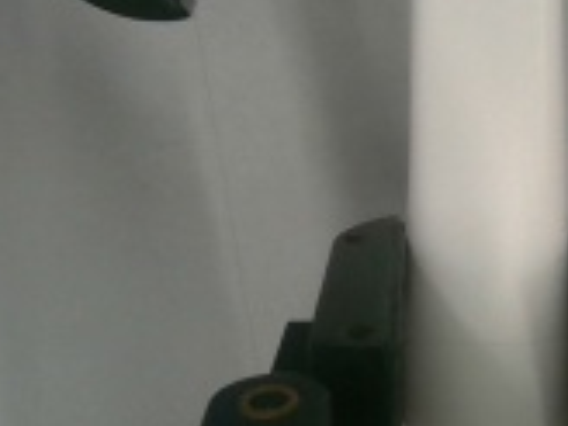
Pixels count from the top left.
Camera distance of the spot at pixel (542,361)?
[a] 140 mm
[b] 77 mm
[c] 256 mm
b
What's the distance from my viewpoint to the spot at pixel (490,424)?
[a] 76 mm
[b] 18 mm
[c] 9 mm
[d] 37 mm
a
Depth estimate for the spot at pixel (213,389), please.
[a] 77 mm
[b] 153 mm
b
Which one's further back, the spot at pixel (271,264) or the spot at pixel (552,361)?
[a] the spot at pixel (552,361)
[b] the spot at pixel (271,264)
b
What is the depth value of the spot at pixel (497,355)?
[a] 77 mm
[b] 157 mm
a
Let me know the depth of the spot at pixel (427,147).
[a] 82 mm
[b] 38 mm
a
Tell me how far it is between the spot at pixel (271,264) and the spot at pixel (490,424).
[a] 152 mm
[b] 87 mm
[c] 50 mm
b
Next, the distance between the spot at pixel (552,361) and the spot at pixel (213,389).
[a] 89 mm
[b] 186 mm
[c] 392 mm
a
